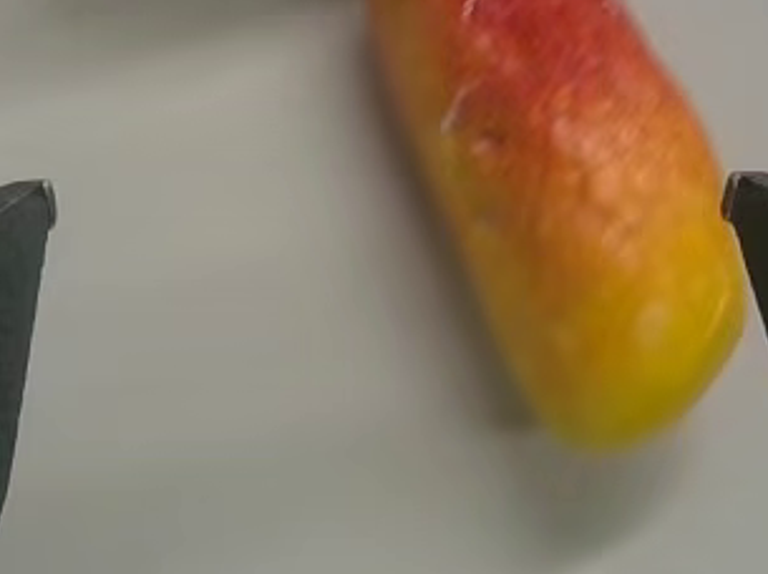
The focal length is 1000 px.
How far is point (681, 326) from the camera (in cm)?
13.5
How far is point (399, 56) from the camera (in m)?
0.182
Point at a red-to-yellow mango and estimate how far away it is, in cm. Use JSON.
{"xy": [567, 162], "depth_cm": 14.9}
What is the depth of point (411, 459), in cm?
15.7
